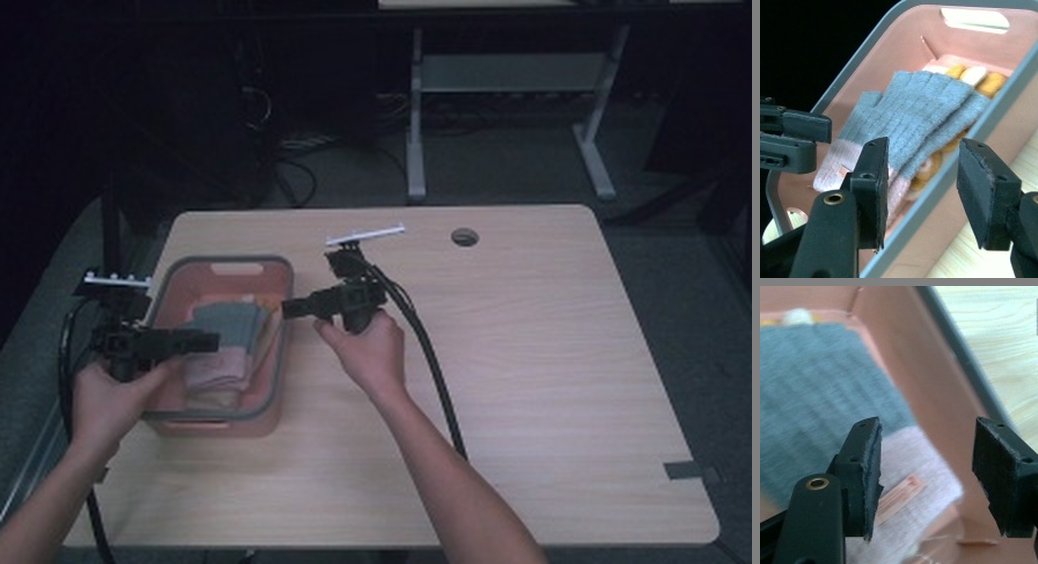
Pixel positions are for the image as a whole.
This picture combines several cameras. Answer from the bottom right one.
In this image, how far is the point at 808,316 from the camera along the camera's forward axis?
0.213 metres

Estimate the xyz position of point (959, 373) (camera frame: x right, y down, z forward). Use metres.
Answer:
(0.043, -0.037, 0.189)

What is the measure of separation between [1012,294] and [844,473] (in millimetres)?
457

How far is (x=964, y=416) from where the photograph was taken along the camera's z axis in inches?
7.68

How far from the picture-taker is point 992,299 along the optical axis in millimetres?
391

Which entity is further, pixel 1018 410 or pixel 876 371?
pixel 1018 410

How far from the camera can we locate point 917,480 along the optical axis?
0.141 m

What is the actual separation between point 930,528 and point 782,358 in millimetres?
168

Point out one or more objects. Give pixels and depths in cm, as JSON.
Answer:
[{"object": "gloves", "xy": [797, 397], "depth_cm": 16.2}]

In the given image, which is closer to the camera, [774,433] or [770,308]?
[774,433]

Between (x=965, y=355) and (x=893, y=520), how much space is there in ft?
0.386

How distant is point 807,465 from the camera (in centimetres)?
15.2

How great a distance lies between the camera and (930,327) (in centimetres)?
20.1

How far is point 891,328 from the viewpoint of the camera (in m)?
0.239

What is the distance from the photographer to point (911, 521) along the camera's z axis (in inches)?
5.17

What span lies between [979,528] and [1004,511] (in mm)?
149

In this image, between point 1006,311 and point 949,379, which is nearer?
point 949,379

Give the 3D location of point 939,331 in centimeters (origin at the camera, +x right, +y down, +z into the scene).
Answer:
(3.0, -6.8, 19.3)
